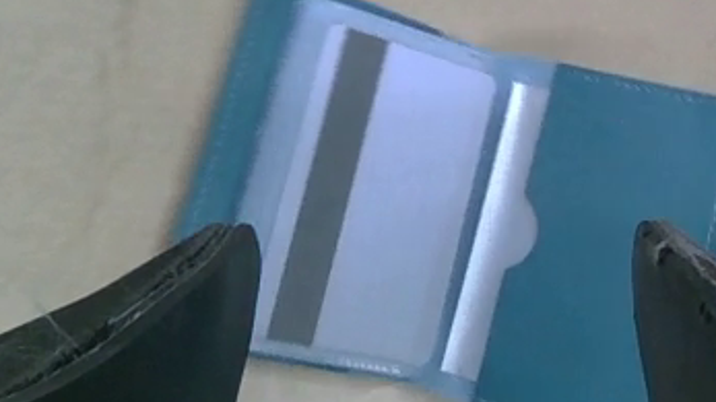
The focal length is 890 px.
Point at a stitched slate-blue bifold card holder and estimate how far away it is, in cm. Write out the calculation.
Location: (446, 172)
Edge pixels: (406, 380), (501, 55)
Apparent span = √((501 − 406)² + (380 − 55)²) = 339 px
Actual span ≈ 9.9 cm
Distance = focal length × actual span ÷ apparent span = 890 × 9.9 ÷ 339 = 26.0 cm
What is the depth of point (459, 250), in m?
0.258
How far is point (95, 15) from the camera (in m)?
0.227
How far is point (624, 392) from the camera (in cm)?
24.7
